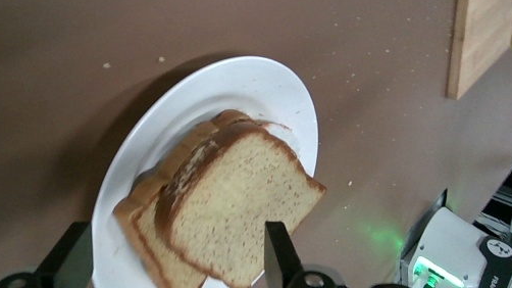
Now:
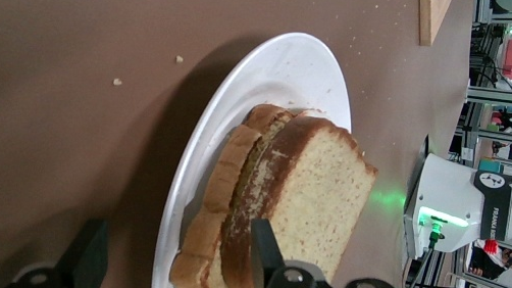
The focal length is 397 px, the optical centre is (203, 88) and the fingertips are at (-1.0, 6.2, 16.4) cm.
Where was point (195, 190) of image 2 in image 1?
[157, 161]
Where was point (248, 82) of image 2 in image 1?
[212, 87]
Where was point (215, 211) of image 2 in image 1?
[163, 178]
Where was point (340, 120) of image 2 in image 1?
[305, 139]
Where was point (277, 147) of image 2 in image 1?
[215, 139]
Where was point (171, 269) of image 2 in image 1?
[116, 206]
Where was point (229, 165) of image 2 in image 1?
[185, 148]
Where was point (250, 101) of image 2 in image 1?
[221, 104]
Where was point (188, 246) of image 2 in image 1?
[134, 195]
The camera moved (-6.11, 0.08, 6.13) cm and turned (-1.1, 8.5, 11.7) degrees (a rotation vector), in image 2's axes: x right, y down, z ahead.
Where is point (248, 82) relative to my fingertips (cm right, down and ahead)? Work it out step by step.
Same point in image 1: (212, 87)
Lens distortion: small
Without the rotation = (212, 87) rotated by (1.1, -8.5, -11.7) degrees = (152, 84)
Parallax in x = 152 - 248 = -96 px
Pixels from centre = 152 - 203 = -51 px
Depth = (focal length × move right - pixels from centre × move ahead) / parallax = (397 × (-6.11) - (-51) × 6.13) / (-96) = (-2425.67 - (-312.63)) / (-96) = -2113.04 / (-96) = 22.0 cm
Right of the camera = (x - centre x) × depth / focal length = (248 - 203) × 22.0 / 397 = 2.5 cm
Down from the camera = (y - centre y) × depth / focal length = (82 - 88) × 22.0 / 397 = -0.3 cm
From the fingertips = (right, down, depth) - fingertips = (2.5, -0.3, 22.0) - (-1.0, 6.2, 16.4) = (3.5, -6.5, 5.6) cm
Would closing now pinch that exact spot? no
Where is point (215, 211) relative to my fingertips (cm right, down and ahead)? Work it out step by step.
Same point in image 1: (163, 178)
Lens distortion: small
Without the rotation = (163, 178) rotated by (1.1, -8.5, -11.7) degrees = (122, 184)
Parallax in x = 122 - 215 = -93 px
Pixels from centre = 122 - 203 = -81 px
Depth = (focal length × move right - pixels from centre × move ahead) / parallax = (397 × (-6.11) - (-81) × 6.13) / (-93) = (-2425.67 - (-496.53)) / (-93) = -1929.14 / (-93) = 20.7 cm
Right of the camera = (x - centre x) × depth / focal length = (215 - 203) × 20.7 / 397 = 0.6 cm
Down from the camera = (y - centre y) × depth / focal length = (211 - 88) × 20.7 / 397 = 6.4 cm
From the fingertips = (right, down, depth) - fingertips = (0.6, 6.4, 20.7) - (-1.0, 6.2, 16.4) = (1.6, 0.2, 4.3) cm
Would closing now pinch that exact spot? no
